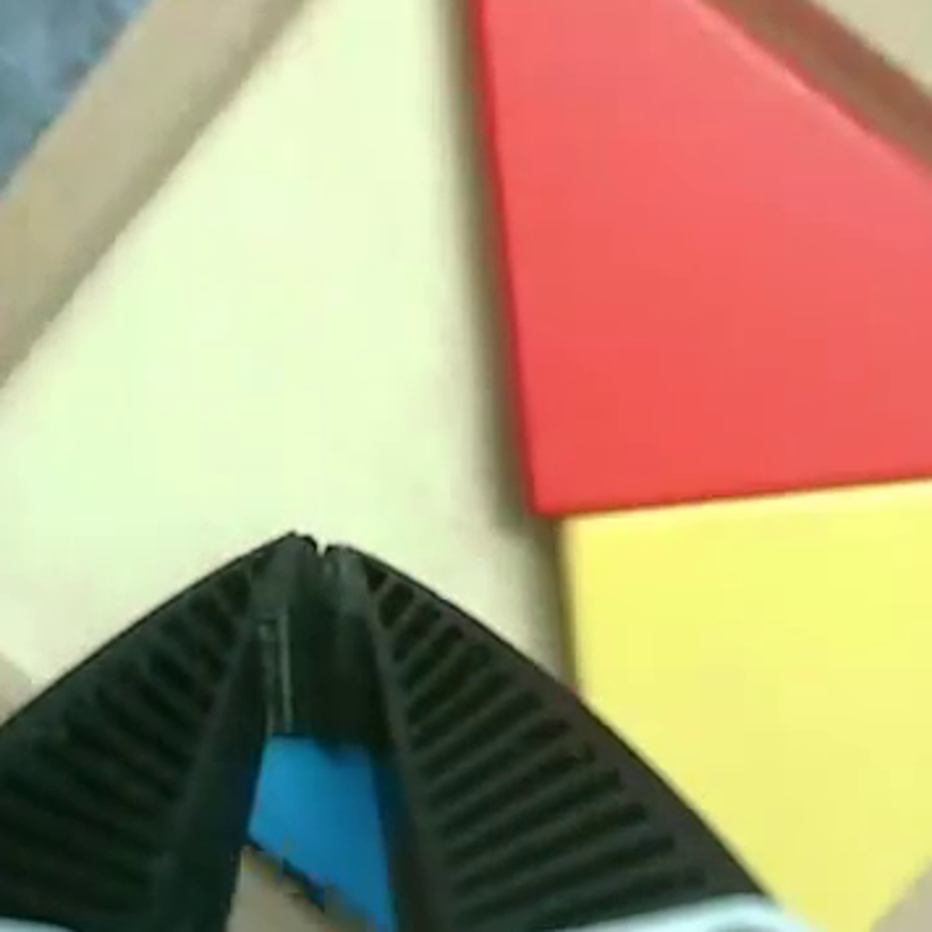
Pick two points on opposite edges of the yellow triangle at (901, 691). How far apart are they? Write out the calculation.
Real span ≈ 3.7 cm
Edges: (881, 488), (920, 873)
Span in pixels = √((920 − 881)² + (873 − 488)²) = 387 px
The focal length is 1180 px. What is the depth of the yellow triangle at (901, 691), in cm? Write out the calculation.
Distance from the camera = focal length × real span / span in pixels = 1180 × 3.7 / 387 = 11.3 cm
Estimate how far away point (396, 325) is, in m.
0.118
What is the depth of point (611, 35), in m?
0.111
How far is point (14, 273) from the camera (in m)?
0.113
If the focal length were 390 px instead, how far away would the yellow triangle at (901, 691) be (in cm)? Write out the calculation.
Distance from the camera = focal length × real span / span in pixels = 390 × 3.7 / 387 = 3.7 cm
